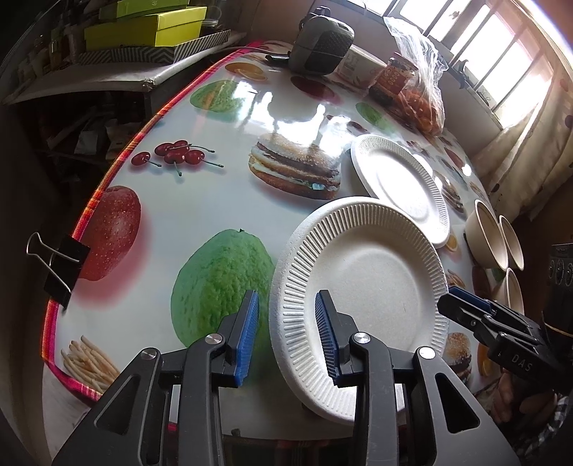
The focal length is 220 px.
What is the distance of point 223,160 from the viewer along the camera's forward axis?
7.25 inches

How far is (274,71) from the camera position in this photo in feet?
1.011

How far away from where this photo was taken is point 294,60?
30.1cm

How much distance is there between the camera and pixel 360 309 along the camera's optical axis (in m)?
0.150

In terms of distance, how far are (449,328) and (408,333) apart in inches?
3.54

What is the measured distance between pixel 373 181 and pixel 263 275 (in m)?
0.166

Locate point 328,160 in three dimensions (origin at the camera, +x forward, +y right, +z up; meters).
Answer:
(0.228, 0.047, 0.088)

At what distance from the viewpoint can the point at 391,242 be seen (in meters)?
0.176

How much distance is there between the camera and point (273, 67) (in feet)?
1.036

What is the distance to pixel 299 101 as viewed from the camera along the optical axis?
0.895ft

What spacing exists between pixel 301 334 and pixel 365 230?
0.094 metres

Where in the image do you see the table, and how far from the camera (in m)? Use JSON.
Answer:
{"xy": [201, 212], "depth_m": 0.157}

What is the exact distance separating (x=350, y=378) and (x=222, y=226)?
130 mm

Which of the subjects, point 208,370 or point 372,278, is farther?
point 372,278

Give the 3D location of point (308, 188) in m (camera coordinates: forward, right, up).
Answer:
(0.200, 0.022, 0.048)

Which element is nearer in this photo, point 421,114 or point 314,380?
point 314,380

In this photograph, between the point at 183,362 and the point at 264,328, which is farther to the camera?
the point at 264,328

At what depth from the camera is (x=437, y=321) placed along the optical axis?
0.513ft
